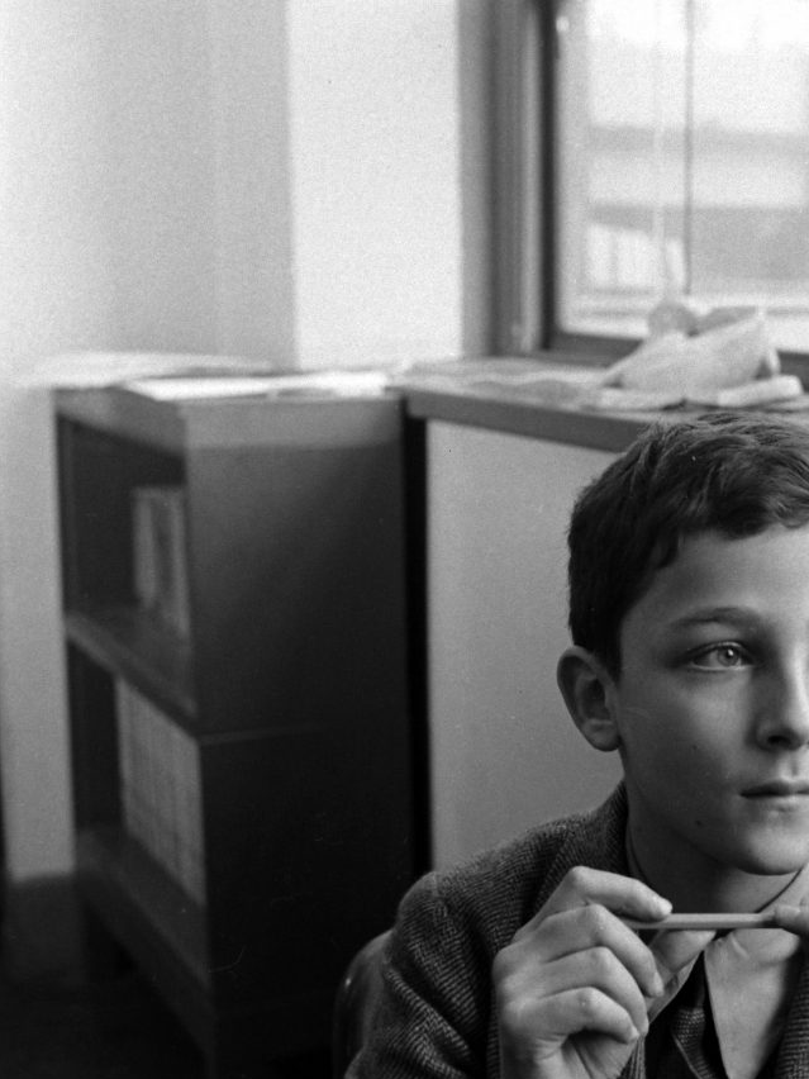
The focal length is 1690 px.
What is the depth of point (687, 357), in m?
1.721
